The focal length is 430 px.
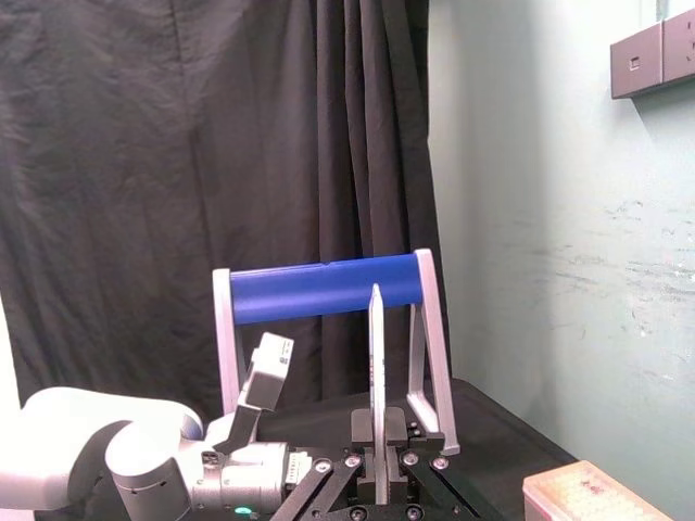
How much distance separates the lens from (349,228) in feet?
3.580

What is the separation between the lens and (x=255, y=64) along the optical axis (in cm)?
116.4

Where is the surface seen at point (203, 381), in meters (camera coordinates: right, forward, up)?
(-0.450, 1.294, -0.347)

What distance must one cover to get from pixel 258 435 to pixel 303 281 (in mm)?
287

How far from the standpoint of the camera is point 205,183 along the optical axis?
1.216m

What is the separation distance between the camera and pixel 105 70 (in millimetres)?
1200

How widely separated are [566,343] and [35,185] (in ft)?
4.939

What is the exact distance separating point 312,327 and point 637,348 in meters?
0.744

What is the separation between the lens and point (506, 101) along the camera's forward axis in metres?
1.009

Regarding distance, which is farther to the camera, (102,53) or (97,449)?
(102,53)

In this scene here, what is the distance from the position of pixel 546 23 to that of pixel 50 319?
155.1 centimetres

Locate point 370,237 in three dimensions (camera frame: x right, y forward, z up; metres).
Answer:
(0.046, 1.032, 0.073)

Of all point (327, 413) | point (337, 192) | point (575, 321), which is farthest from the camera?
point (337, 192)

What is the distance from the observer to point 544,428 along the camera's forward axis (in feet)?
3.379

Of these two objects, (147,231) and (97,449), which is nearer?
(97,449)

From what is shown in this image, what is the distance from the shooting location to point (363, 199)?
1.025m

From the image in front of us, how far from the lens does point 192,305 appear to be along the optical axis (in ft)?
4.156

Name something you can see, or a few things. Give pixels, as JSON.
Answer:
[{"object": "thermometer", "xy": [375, 364]}]
